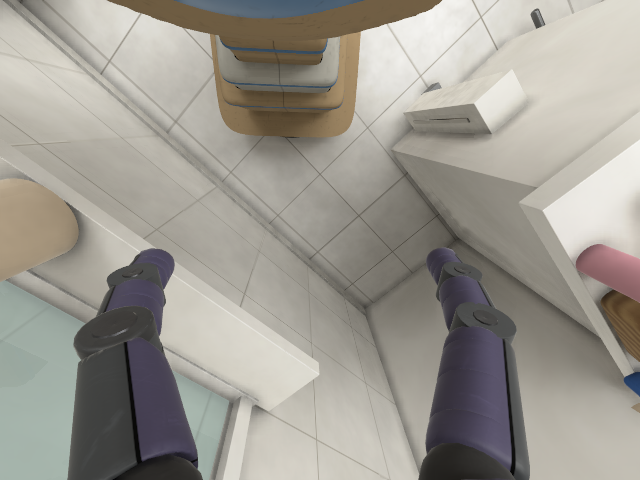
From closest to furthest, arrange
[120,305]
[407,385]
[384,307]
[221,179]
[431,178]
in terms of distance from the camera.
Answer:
[120,305] < [431,178] < [407,385] < [221,179] < [384,307]

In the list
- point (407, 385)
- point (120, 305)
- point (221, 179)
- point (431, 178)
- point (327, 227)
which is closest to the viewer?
point (120, 305)

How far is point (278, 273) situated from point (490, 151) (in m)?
0.815

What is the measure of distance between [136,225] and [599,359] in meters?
1.319

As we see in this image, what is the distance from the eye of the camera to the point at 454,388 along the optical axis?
6.3 cm

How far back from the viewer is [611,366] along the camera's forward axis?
70.7 cm

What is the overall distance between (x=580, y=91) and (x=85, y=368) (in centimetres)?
86.5

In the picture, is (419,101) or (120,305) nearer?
(120,305)

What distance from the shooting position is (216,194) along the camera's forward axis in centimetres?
112.5

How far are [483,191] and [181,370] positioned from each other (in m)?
0.804

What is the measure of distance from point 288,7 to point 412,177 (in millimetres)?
1160

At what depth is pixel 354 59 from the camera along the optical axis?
2.963ft

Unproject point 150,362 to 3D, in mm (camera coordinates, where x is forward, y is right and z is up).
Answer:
(66, -44, -32)

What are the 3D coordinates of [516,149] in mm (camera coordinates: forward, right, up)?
(575, 440, 203)

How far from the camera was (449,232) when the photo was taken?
4.689ft

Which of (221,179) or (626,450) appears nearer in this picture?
(626,450)

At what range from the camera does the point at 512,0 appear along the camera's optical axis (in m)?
1.026

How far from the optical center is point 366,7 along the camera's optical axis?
25.3 centimetres

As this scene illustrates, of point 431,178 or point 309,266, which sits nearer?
point 431,178

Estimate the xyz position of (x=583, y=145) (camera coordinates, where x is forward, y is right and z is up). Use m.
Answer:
(0.454, 0.466, 0.167)

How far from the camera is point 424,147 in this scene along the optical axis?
3.117 feet

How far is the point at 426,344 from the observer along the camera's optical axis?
1.146m

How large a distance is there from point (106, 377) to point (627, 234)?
0.678m
